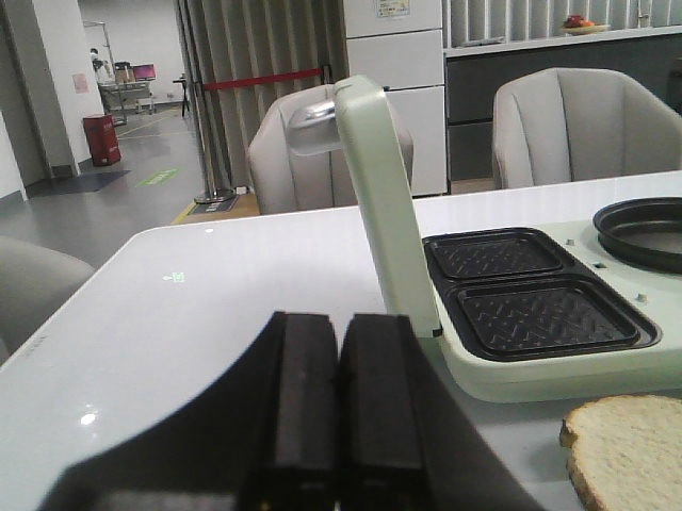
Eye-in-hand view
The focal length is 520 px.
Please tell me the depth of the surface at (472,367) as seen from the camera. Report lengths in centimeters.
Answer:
35.7 cm
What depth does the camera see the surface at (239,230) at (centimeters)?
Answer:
87.7 cm
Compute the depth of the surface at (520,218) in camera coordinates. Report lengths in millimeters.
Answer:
790 mm
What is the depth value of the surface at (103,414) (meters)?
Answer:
0.442 m
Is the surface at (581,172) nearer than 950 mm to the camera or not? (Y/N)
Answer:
N
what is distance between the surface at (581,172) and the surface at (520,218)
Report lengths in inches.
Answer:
27.8 in
